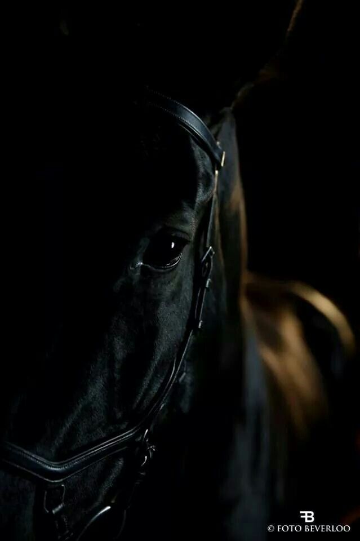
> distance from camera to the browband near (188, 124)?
33.3 inches.
